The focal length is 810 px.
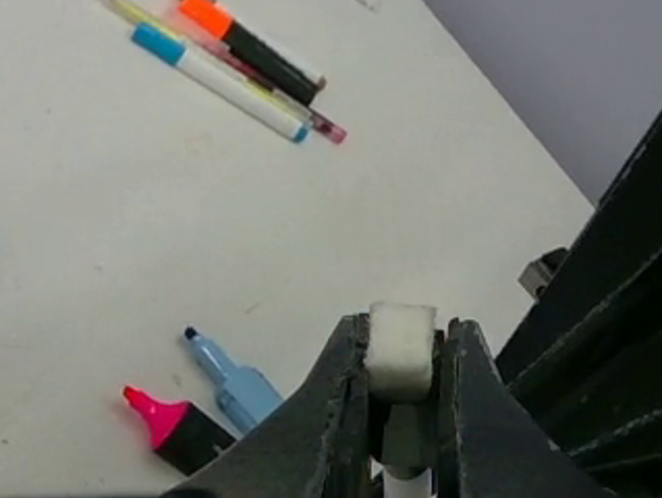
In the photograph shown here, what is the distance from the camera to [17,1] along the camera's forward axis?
1.540ft

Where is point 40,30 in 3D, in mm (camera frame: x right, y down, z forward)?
(-157, -121, 468)

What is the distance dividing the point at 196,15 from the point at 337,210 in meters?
0.15

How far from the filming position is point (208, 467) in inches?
3.44

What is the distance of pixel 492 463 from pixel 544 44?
0.73m

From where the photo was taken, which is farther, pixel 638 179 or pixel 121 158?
pixel 121 158

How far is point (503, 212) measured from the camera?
642 mm

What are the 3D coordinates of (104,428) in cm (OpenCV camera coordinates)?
(-9.5, 7.6, 37.3)

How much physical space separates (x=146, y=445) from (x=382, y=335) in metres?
0.29

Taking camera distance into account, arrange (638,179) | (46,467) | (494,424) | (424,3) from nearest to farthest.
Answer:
1. (494,424)
2. (638,179)
3. (46,467)
4. (424,3)

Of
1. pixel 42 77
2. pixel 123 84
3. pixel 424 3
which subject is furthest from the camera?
pixel 424 3

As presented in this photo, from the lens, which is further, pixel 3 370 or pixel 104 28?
pixel 104 28

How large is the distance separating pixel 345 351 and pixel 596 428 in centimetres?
7.1

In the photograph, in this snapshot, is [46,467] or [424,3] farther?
[424,3]

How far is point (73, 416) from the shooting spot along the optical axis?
36.9 centimetres

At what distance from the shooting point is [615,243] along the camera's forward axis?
0.555 ft

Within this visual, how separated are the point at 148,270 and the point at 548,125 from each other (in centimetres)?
48.9

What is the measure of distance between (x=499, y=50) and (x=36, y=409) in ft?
1.88

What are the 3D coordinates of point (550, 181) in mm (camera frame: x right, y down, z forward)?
(200, -61, 717)

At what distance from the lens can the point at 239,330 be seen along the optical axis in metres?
0.44

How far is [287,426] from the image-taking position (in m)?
0.10

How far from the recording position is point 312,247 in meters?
0.50

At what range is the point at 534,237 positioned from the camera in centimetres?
65.1
